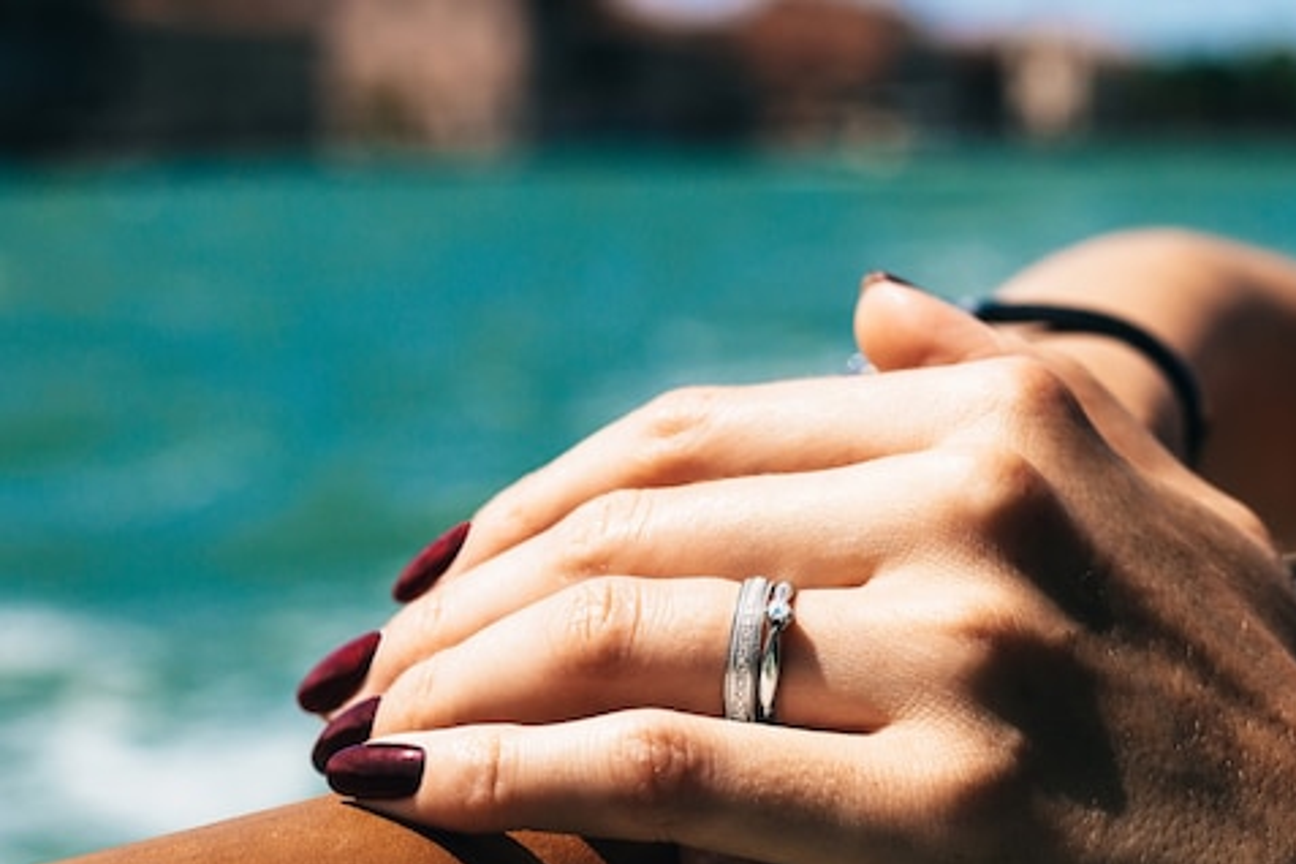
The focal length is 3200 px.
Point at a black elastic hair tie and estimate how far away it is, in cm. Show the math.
Location: (1123, 335)
Edges: (974, 300), (1202, 403)
Size in pixels = √((1202 - 974)² + (403 - 300)²) = 250 px
Real size ≈ 4.9 cm
Distance = focal length · real size / size in pixels = 3200 · 4.9 / 250 = 62.7 cm
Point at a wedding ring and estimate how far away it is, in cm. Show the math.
Location: (745, 650)
Edges: (734, 721), (756, 577)
Size in pixels = √((756 - 734)² + (721 - 577)²) = 146 px
Real size ≈ 2.0 cm
Distance = focal length · real size / size in pixels = 3200 · 2.0 / 146 = 43.8 cm
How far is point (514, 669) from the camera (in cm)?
43.2
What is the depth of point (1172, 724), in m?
0.446
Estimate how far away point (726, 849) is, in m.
0.419
